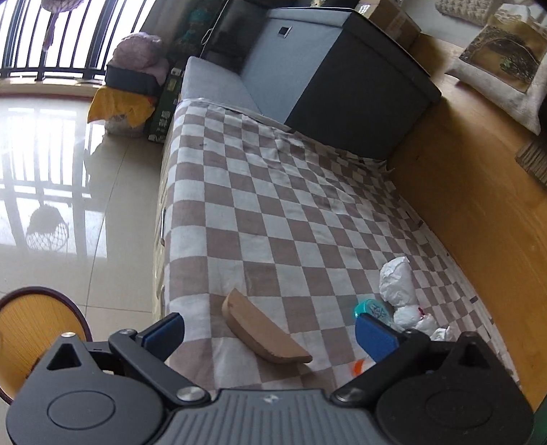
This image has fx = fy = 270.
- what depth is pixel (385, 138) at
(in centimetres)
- Pixel (385, 138) sits about 69.8 centimetres away.
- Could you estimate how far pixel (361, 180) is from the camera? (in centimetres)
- Somewhere near 66.6 centimetres.
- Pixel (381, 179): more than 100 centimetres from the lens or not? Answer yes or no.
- no
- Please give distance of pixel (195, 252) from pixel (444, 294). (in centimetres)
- 48.7 centimetres or so.
